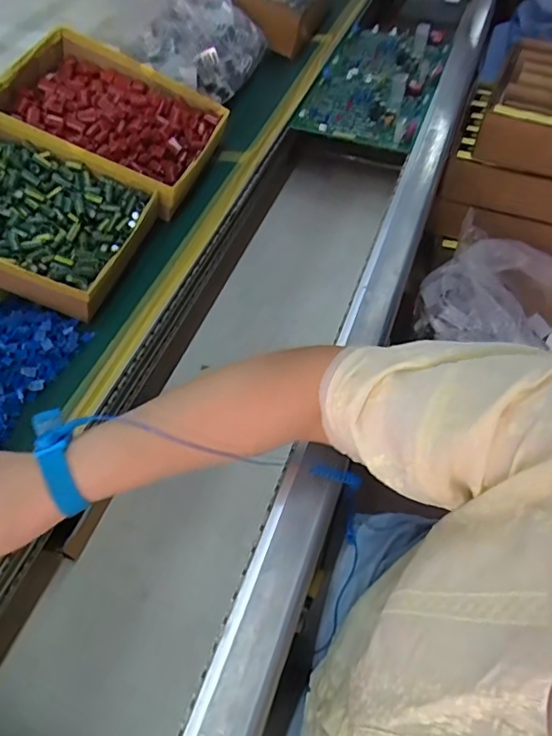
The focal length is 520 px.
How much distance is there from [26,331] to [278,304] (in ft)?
1.112

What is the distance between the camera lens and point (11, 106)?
0.624 m

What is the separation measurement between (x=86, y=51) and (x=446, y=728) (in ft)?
2.635

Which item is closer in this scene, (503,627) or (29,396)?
(503,627)

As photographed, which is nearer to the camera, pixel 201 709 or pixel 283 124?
pixel 201 709

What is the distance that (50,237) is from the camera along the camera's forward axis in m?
0.544

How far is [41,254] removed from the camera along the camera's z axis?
0.538 m

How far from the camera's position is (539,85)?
2.596 ft

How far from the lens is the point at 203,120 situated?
2.260 ft

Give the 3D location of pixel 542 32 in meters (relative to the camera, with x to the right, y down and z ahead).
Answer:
(0.609, -0.767, 1.197)

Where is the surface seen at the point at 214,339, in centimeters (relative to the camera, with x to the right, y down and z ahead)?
(-8.1, -3.8, 69.6)

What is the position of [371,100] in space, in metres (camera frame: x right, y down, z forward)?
(0.150, -0.421, 0.823)

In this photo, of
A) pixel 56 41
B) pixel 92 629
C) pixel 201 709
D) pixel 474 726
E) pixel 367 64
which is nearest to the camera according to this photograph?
pixel 474 726

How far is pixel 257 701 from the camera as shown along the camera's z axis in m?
0.360

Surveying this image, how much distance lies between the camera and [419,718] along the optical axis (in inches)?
10.54

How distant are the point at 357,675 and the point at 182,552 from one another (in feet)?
0.814

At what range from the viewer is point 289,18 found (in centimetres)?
86.4

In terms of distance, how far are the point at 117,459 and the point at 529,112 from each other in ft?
2.432

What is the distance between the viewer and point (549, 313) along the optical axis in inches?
32.93

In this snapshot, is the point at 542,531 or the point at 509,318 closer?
the point at 542,531

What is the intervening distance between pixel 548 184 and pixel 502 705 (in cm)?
74.6

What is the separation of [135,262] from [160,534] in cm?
30.1

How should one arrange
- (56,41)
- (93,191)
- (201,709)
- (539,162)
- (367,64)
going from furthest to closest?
(367,64) → (539,162) → (56,41) → (93,191) → (201,709)
